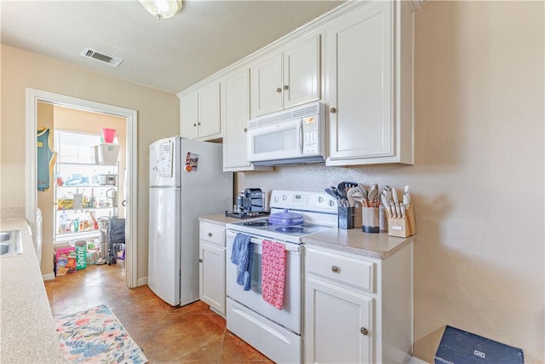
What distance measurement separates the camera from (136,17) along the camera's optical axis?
182cm

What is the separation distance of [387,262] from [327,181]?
3.04 feet

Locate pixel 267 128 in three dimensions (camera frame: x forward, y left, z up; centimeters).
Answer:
(207, 4, 45)

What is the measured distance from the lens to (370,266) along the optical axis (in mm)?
1250

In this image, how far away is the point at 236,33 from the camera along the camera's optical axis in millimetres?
2023

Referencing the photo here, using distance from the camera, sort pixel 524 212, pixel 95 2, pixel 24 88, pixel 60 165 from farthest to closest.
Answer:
pixel 60 165, pixel 24 88, pixel 95 2, pixel 524 212

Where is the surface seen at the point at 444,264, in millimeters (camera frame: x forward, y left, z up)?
(1565, -1084, -519)

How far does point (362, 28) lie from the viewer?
63.0 inches

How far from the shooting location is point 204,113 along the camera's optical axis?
2900 mm

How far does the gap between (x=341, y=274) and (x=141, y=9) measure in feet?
7.11

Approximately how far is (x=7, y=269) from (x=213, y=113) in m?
2.14

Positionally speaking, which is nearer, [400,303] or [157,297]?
[400,303]

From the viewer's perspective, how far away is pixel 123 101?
2.93 m

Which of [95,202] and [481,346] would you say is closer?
[481,346]

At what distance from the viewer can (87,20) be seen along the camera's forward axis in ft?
6.07

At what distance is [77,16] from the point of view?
5.96ft

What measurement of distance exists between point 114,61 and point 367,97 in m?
2.45

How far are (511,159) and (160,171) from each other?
2.77 m

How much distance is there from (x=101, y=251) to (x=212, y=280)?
268 centimetres

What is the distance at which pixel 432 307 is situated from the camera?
1.60m

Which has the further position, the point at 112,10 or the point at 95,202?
the point at 95,202

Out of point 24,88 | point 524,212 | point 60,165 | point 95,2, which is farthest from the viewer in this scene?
point 60,165

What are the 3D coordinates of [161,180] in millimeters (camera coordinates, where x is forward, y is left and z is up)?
(2615, 1167, 18)
